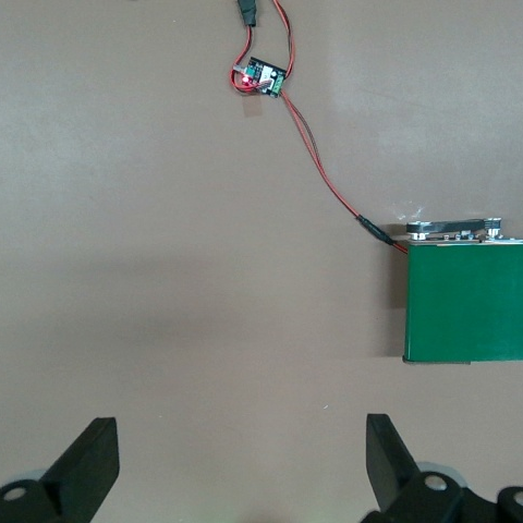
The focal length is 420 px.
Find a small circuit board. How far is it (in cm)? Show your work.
Position in the image: (264, 75)
Opposite edges: (244, 69), (281, 84)
Span in the image = sqrt((281 - 244)^2 + (84 - 69)^2) = 40 px
Actual span ≈ 5.0 cm
Depth = focal length * actual span / span in the image = 420 * 5.0 / 40 = 52.5 cm
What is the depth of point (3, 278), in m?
0.61
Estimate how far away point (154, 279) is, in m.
0.60
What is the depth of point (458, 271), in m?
0.51
